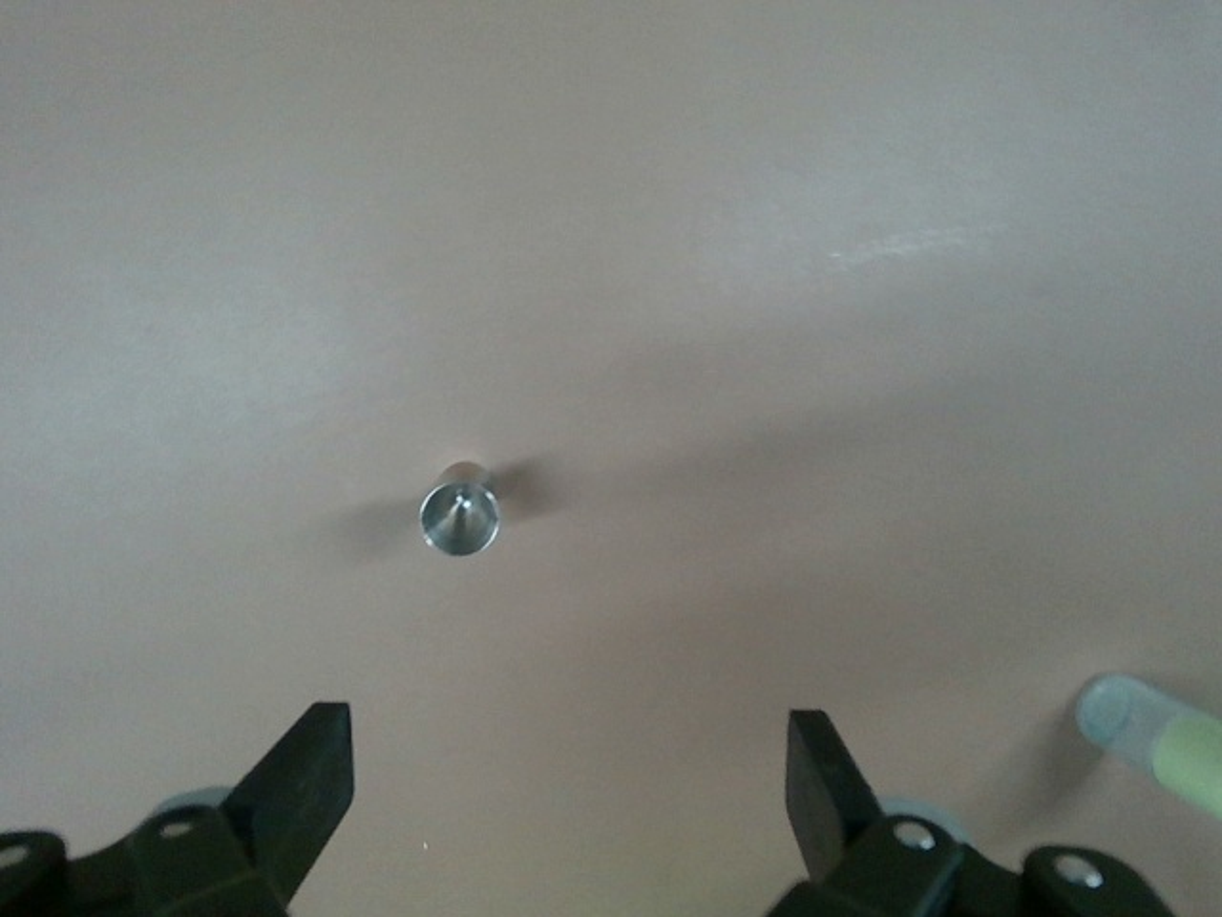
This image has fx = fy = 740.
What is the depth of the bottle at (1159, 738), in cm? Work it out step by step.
True size: about 7.2 cm
Edges: (1141, 771), (1181, 701)
Size in the image = sqrt((1181 - 1141)^2 + (771 - 701)^2) = 81 px
Depth = focal length * true size / size in the image = 740 * 7.2 / 81 = 65.8 cm
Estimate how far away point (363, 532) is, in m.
0.56
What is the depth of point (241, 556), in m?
0.55
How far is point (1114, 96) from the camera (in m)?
0.62
